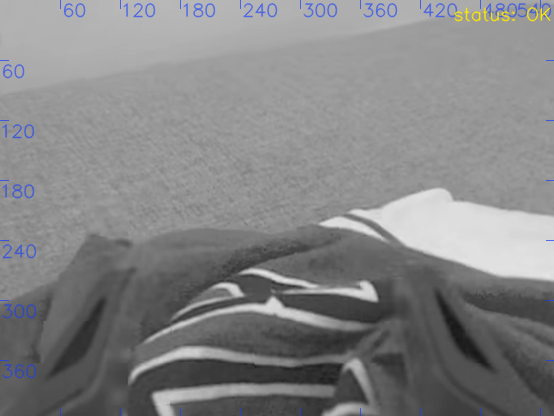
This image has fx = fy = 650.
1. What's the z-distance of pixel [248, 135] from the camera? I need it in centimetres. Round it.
About 30 cm
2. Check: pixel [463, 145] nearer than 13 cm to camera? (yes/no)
No
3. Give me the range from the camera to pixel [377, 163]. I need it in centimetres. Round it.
About 30 cm
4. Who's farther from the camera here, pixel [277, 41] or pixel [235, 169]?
Pixel [277, 41]
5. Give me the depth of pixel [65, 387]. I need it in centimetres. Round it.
About 8 cm
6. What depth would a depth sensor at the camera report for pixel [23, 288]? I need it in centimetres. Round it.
About 20 cm
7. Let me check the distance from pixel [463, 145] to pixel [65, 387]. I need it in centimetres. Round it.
About 28 cm
